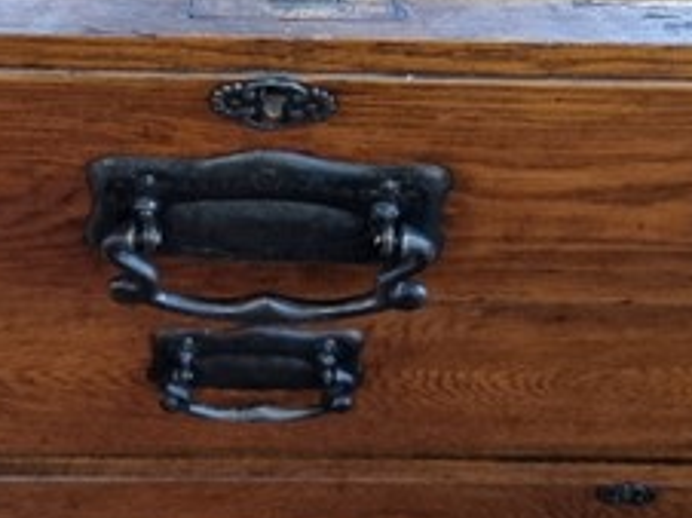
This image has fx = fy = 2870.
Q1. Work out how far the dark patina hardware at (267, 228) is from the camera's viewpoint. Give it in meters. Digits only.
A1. 0.94

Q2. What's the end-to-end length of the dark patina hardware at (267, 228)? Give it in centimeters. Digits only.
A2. 11

